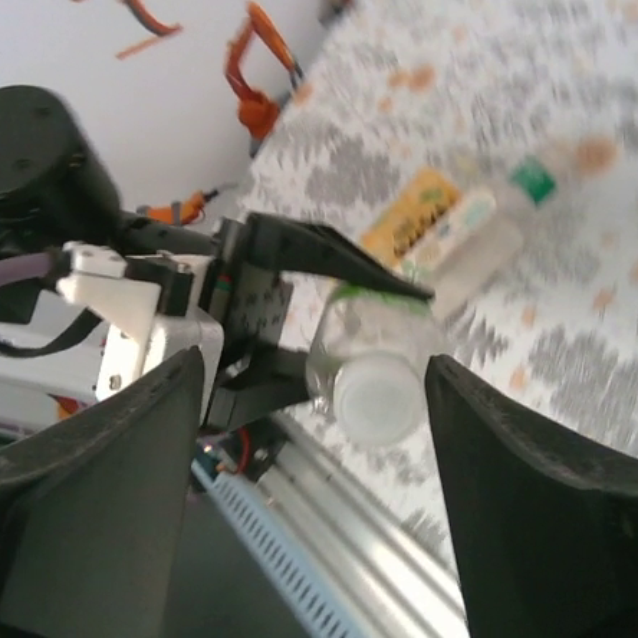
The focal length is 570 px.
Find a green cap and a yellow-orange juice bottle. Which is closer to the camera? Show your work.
Green cap: at (530, 177), depth ~ 50.4 cm
Yellow-orange juice bottle: at (413, 213), depth ~ 55.6 cm
Depths: 50.4 < 55.6
Closer to the camera: green cap
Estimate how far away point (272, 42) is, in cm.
89.1
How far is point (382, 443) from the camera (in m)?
0.205
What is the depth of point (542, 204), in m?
0.536
